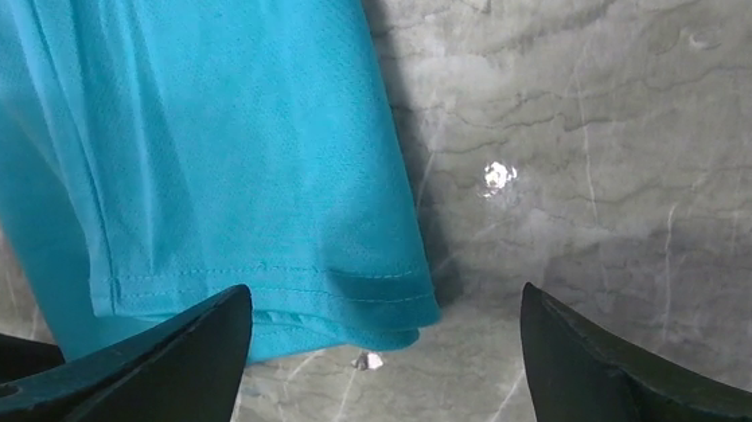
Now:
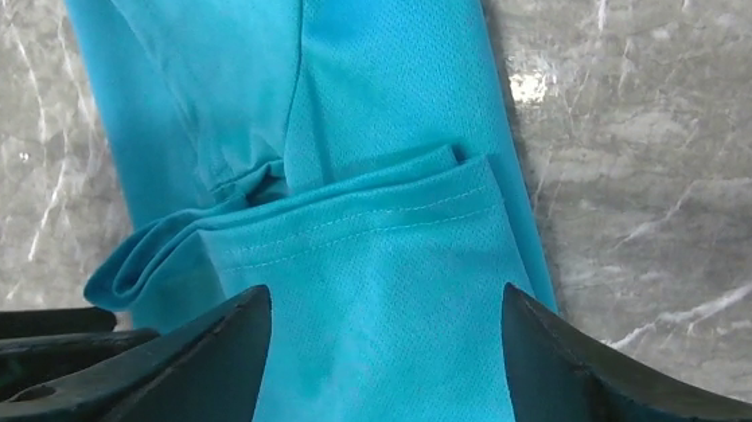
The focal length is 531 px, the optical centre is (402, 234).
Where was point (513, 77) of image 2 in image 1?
out of view
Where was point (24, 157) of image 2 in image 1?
out of view
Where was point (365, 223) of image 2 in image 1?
out of view
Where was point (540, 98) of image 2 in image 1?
out of view
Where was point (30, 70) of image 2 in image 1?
out of view
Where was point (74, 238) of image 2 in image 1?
out of view
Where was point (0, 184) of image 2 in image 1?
out of view
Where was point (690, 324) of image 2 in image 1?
out of view
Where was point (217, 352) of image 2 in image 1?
on the gripper
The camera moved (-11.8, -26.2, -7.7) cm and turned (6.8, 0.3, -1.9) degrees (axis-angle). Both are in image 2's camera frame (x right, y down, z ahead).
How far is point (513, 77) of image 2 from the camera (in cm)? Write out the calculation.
In image 1: out of view, so can't triangulate
Estimated depth ≈ 18.9 cm
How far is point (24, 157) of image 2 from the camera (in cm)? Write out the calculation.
In image 1: out of view, so can't triangulate
Estimated depth ≈ 31.0 cm
